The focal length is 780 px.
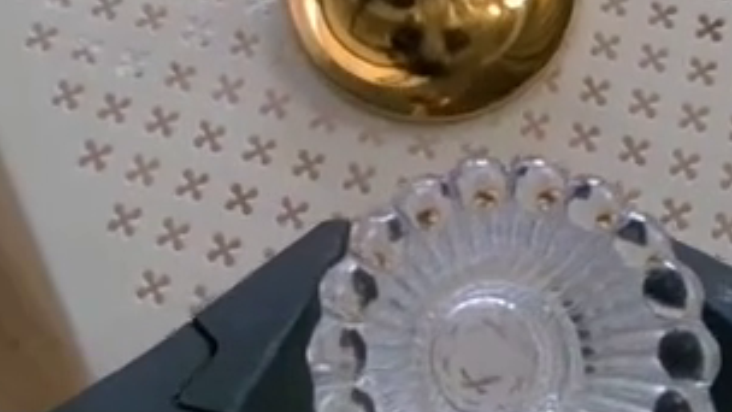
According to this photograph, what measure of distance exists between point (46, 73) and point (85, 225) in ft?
0.120

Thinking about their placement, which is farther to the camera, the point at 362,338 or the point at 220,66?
the point at 220,66

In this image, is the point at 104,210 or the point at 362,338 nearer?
the point at 362,338

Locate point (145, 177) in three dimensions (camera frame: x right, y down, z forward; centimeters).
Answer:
(-4.7, -0.7, 17.3)

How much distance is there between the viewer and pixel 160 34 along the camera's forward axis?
0.179 meters

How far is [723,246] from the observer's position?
0.162 meters

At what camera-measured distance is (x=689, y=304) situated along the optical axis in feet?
0.264

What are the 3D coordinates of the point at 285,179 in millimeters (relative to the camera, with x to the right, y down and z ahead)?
(-17, -6, 171)

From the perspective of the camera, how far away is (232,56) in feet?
0.580

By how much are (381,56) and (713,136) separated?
75 mm

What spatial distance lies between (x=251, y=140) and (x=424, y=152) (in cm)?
3.8

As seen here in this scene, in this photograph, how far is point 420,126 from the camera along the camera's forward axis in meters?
0.171

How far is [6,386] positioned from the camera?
323mm

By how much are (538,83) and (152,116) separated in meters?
0.086

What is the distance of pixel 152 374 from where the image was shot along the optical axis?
6.8 cm

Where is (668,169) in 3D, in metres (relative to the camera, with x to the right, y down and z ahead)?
(0.066, -0.008, 0.166)

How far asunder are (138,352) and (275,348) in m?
0.103

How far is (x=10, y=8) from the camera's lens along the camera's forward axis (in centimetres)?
18.3

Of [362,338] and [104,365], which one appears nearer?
[362,338]

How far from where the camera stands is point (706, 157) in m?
0.165
